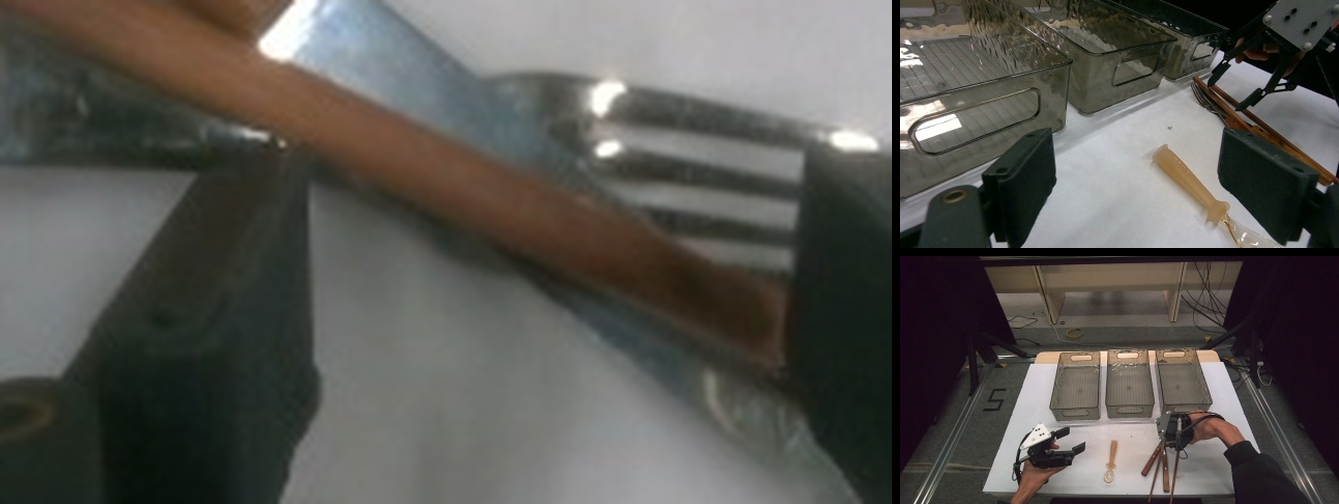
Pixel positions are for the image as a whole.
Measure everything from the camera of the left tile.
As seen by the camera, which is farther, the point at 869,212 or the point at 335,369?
the point at 335,369

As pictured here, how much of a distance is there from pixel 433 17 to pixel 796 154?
1.91 inches

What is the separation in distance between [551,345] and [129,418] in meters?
0.068

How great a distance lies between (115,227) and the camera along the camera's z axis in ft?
0.373

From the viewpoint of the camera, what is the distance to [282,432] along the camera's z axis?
83 mm

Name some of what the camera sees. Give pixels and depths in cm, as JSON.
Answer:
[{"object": "chopstick", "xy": [154, 46], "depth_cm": 10.0}, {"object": "knife blade", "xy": [384, 66], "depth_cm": 10.0}, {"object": "fork", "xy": [644, 154], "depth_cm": 12.4}]

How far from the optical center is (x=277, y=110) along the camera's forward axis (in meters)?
0.096

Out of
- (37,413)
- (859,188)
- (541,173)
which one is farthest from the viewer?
(541,173)

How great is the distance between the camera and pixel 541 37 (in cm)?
12.1

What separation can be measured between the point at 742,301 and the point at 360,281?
1.67 inches

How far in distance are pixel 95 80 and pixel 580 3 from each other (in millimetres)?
54

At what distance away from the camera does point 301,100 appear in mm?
97

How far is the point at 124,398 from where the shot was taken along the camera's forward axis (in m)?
0.067

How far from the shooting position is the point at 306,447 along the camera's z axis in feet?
0.403

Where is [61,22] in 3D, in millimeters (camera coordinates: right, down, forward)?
(-36, -22, 98)

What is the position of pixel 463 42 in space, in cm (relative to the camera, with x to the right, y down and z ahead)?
(0.2, -2.4, 11.9)

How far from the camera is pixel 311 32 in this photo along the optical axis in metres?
0.102

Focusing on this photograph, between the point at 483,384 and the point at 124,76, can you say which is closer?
the point at 124,76
